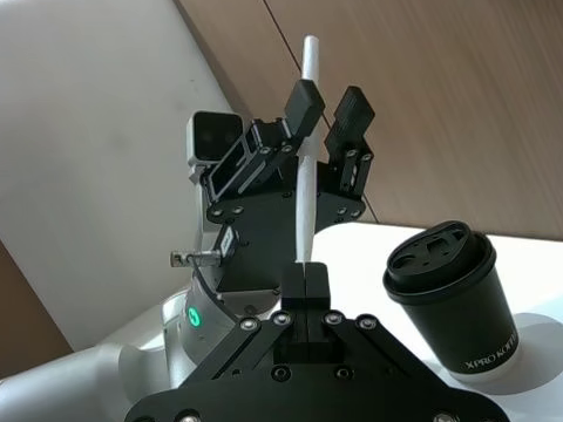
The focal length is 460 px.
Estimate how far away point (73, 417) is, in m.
0.340
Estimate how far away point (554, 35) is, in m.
0.372
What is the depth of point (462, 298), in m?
0.329
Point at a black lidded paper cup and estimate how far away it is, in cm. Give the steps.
Position in the image: (458, 310)
Endpoints: (422, 234), (491, 372)
Apparent size = sqrt((491 - 422)^2 + (372 - 234)^2) = 154 px
Physical size ≈ 11.5 cm
Depth = focal length * physical size / apparent size = 460 * 11.5 / 154 = 34.4 cm
